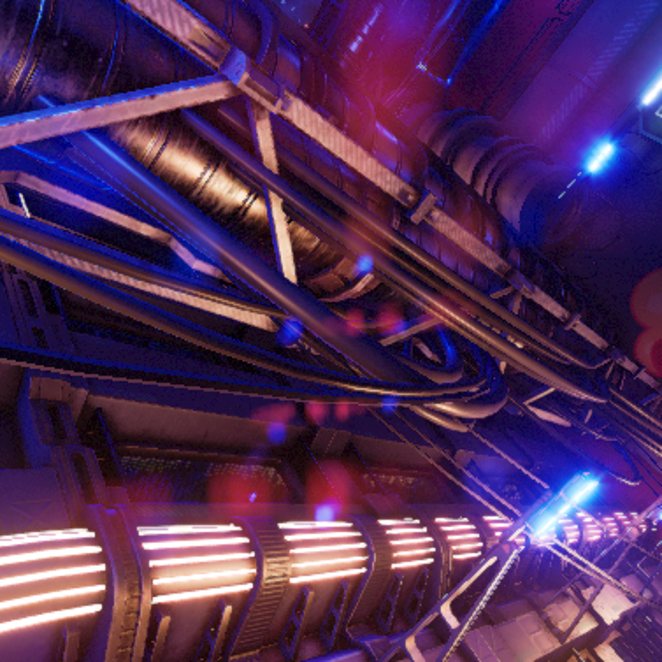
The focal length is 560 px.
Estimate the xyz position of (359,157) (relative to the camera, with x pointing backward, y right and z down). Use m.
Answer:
(-5.46, 0.28, -1.62)

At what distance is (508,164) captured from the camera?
64.2 ft

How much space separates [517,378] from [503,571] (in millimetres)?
6095

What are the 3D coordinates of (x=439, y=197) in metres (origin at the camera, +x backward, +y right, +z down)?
(-10.42, 2.01, -2.39)

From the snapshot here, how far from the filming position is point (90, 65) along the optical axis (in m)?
4.10

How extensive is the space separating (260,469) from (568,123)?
2266cm

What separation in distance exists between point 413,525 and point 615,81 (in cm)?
2353

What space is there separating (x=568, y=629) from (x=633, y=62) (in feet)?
77.3

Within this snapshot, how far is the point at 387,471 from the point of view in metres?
11.7

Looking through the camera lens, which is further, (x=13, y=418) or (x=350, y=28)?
(x=350, y=28)

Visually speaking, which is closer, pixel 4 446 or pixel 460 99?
pixel 4 446

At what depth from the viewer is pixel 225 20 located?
22.5 feet

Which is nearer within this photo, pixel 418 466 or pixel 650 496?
pixel 418 466

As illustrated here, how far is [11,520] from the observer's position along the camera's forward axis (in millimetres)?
4485

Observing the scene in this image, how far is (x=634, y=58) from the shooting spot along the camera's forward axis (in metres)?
23.8

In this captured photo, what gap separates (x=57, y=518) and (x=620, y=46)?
27.6m

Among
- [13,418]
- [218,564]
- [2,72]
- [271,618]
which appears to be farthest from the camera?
[13,418]

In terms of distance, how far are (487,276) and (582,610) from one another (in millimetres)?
5696

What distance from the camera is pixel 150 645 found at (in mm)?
4668

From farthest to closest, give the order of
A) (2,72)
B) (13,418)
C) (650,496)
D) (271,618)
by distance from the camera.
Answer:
1. (650,496)
2. (13,418)
3. (271,618)
4. (2,72)

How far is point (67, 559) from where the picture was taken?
13.9ft

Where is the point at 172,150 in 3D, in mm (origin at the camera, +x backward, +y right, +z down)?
(-4674, -1257, -1427)

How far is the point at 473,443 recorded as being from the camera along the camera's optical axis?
587 inches
